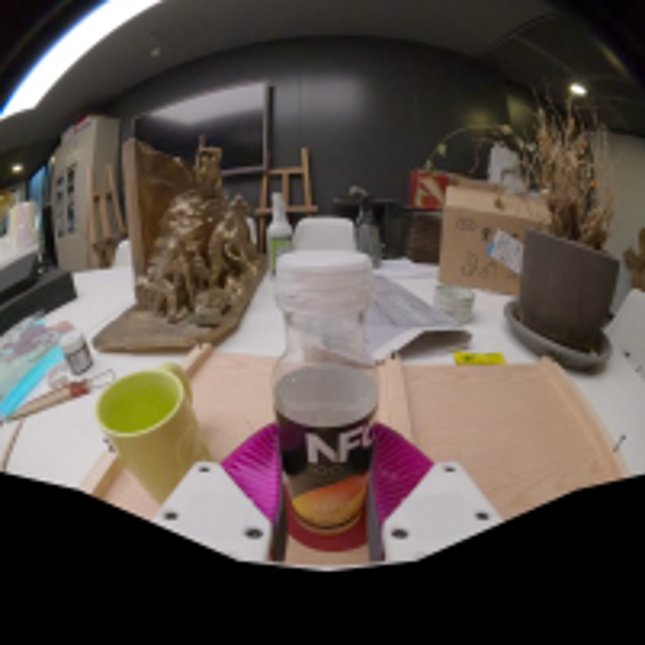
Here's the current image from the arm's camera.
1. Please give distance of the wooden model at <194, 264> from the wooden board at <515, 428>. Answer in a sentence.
The distance is about 53.6 cm.
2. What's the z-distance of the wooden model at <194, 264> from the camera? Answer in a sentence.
I'd estimate 44.8 cm.
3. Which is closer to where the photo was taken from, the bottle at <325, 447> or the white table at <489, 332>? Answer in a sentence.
I'd say the bottle.
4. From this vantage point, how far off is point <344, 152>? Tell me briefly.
Maybe 204.3 cm.
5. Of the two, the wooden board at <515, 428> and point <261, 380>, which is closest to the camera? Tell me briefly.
the wooden board at <515, 428>
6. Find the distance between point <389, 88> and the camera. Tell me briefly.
174.2 cm or so.
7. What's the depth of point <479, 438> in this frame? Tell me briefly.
24.4 cm, roughly.
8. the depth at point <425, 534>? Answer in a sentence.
The depth is 5.9 cm.
